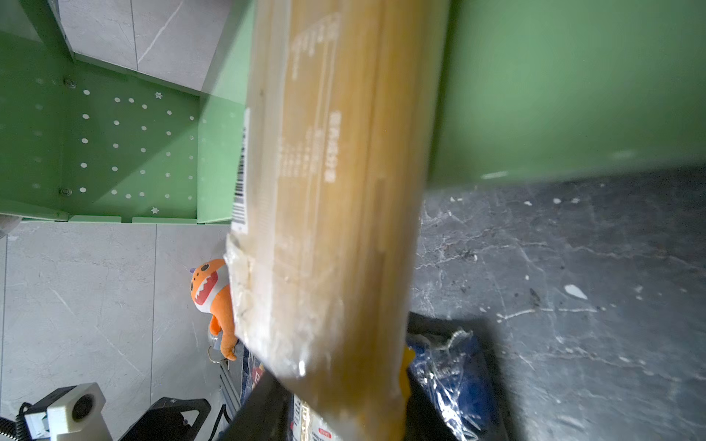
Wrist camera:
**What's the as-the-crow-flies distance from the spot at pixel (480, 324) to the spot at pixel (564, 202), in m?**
Best guess: 0.088m.

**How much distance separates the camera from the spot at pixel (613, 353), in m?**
0.122m from the camera.

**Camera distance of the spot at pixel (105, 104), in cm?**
The depth is 33.3cm.

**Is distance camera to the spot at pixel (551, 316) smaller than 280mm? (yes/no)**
Yes

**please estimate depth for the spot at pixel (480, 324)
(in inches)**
Estimated at 6.7in.

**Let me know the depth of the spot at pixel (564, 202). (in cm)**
Its depth is about 13.8cm.

